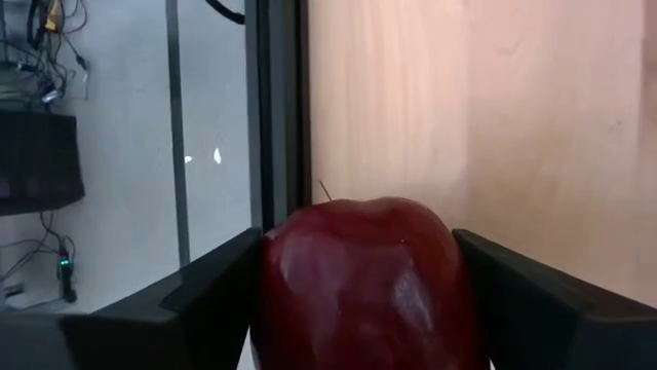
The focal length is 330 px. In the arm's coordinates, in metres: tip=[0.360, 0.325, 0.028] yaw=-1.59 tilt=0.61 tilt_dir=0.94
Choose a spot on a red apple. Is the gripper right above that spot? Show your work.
Red apple: at (358, 283)
Where the gripper would land: (361, 246)
Gap right in the picture: about 0.014 m
Gap up in the picture: about -0.001 m
Picture right, in the arm's axes = (cos(yaw), sin(yaw)) = (cos(-1.59), sin(-1.59)) = (-0.019, -1.000)
Picture up, in the arm's axes = (-sin(yaw), cos(yaw)) = (1.000, -0.019)
Move = gap right * picture right + gap up * picture up = 0.014 * (-0.019, -1.000) + (-0.001) * (1.000, -0.019) = (-0.001, -0.014) m
Target = tip + move = (0.360, 0.325) + (-0.001, -0.014) = (0.359, 0.311) m
Length of the move = sqrt((-0.001)^2 + (-0.014)^2) = 0.014 m
Lined up (within 0.02 m)? 0.014 < 0.02, so yes
